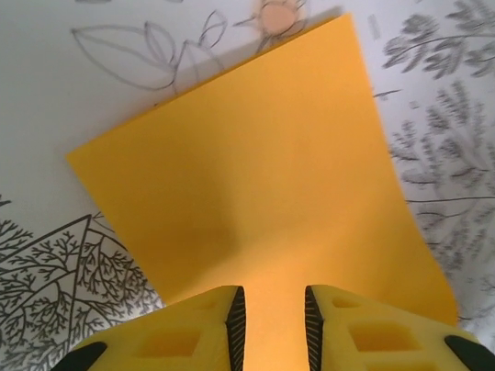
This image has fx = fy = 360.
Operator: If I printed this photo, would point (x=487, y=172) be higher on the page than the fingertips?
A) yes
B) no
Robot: A)
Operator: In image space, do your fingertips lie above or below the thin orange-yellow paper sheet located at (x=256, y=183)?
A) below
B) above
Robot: A)
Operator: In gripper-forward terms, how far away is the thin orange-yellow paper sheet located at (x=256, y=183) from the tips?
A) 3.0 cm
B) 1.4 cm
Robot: A)
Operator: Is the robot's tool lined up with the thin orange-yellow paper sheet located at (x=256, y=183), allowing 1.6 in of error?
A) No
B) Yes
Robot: B)
